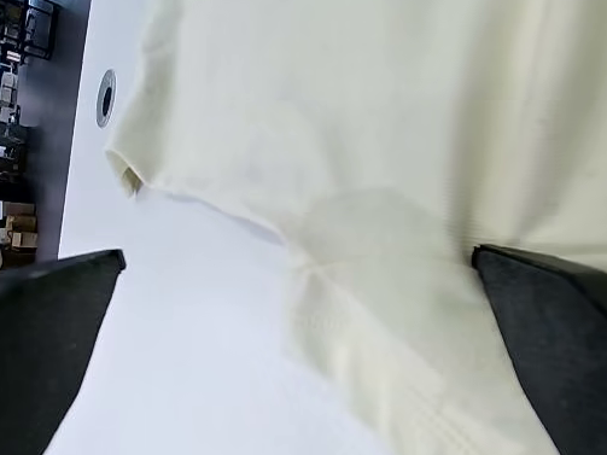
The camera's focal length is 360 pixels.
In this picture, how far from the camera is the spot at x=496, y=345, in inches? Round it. 3 inches
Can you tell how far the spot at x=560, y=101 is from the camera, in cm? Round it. 8 centimeters
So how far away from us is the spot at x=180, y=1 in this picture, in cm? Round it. 25 centimeters
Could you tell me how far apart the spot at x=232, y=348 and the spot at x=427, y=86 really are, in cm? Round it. 14 centimeters
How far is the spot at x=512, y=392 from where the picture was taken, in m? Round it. 0.08 meters
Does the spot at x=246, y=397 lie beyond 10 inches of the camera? no
